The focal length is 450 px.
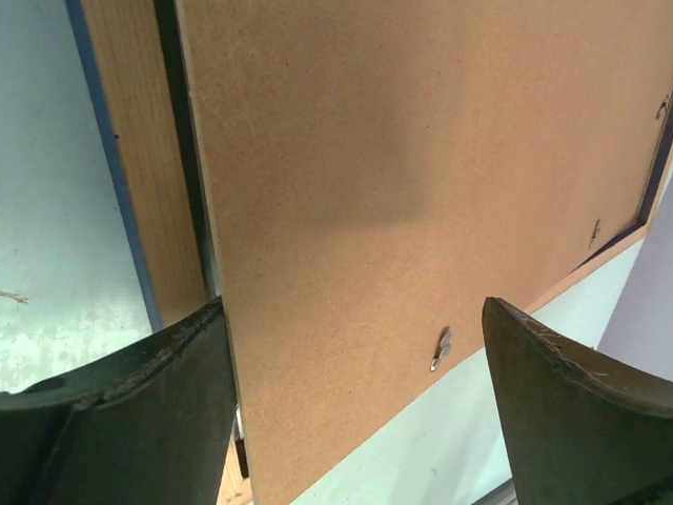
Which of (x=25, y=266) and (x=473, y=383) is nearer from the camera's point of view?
(x=25, y=266)

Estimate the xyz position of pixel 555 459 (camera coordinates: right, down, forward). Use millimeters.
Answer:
(46, 43, 89)

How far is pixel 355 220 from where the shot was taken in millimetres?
172

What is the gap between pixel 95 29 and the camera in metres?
0.10

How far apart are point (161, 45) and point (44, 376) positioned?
10.2cm

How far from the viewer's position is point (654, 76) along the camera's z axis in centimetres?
31.9

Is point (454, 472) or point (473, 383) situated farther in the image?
point (454, 472)

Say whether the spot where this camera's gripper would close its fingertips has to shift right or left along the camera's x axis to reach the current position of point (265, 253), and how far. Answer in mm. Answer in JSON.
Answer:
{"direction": "left", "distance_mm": 34}

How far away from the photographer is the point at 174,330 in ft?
0.36

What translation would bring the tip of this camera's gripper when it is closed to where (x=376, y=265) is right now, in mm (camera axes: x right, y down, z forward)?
(6, -13, 41)

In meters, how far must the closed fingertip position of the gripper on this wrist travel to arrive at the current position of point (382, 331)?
0.07

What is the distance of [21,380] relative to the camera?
0.14m

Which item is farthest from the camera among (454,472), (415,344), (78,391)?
(454,472)

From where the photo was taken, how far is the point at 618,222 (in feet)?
1.26

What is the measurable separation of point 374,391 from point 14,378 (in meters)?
0.15

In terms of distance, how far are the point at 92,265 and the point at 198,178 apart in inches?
1.64

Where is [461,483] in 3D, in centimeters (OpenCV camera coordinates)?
(11.0, 20.4, 38.8)

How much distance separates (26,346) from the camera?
0.447ft

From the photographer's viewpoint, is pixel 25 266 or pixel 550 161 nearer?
pixel 25 266

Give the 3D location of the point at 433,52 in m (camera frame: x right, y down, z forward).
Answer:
(0.037, -0.075, 0.166)

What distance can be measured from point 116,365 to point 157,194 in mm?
52

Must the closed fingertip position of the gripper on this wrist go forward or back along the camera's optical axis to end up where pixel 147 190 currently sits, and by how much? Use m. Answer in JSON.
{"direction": "back", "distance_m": 0.025}

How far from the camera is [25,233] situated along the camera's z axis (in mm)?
126

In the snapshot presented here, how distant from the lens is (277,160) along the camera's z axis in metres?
0.14

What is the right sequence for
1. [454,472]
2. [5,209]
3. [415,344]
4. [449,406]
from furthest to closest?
[454,472] > [449,406] > [415,344] > [5,209]

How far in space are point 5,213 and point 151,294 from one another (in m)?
0.04

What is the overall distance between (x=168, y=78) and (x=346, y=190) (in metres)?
0.07
